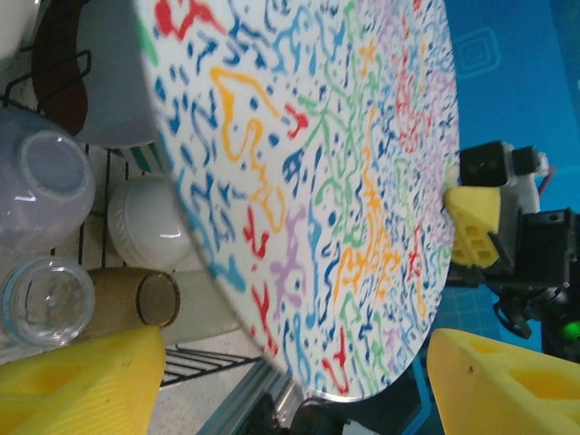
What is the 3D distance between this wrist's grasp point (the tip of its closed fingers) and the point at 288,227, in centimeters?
3.3

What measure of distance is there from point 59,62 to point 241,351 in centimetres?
45.8

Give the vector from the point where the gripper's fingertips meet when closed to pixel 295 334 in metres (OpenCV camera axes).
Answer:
(0.000, -0.001, 0.005)

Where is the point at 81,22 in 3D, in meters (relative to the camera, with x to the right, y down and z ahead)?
(-0.198, -0.184, 0.330)

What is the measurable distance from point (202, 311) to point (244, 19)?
298 millimetres

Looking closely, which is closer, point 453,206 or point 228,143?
point 228,143

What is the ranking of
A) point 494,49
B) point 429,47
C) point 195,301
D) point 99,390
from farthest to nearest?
point 494,49, point 195,301, point 429,47, point 99,390

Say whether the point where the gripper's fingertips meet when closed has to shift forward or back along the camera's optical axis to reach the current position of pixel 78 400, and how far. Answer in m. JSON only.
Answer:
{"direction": "back", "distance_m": 0.035}

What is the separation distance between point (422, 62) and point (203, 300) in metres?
0.273

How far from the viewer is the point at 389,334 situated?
0.154 m

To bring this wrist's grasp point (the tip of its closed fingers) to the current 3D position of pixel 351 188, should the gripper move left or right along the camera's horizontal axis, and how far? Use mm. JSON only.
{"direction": "right", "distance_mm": 23}

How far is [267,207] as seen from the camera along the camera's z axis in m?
0.094

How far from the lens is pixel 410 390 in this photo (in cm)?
71.0

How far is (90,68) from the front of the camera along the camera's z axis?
1.027 ft

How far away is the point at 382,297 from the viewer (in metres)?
0.155

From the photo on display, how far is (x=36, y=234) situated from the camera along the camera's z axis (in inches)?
9.64

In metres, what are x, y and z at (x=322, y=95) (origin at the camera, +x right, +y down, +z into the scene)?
(0.011, -0.043, 0.124)

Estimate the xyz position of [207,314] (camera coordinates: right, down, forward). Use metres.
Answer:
(-0.079, 0.094, 0.341)

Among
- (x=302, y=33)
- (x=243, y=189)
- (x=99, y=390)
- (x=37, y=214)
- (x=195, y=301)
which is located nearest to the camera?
(x=99, y=390)

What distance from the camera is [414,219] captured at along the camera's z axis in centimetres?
19.9

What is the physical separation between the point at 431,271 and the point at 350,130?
0.378ft

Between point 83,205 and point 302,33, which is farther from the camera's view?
point 83,205

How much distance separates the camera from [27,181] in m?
0.229

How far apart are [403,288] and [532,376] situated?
0.108 metres

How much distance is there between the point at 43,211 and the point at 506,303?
0.374 m

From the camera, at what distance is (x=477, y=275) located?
270 mm

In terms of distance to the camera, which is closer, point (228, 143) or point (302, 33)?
point (228, 143)
